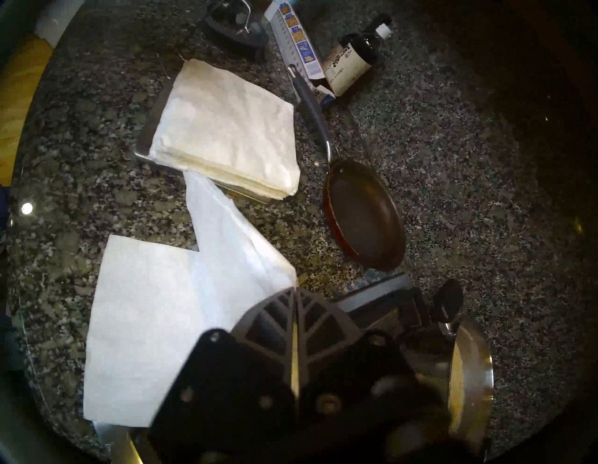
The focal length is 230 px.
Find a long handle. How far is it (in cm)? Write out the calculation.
Position in the image: (306, 95)
Edge pixels: (292, 64), (331, 152)
Size in the image = √((331 − 292)² + (152 − 64)²) = 96 px
True size ≈ 16.5 cm
Distance = focal length × true size ÷ size in the image = 230 × 16.5 ÷ 96 = 39.5 cm
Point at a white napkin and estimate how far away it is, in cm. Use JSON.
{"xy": [223, 128], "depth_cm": 25.9}
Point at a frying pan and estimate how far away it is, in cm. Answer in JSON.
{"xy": [360, 208], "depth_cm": 42.6}
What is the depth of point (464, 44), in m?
0.343
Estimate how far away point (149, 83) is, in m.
0.266
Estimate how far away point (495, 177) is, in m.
0.352
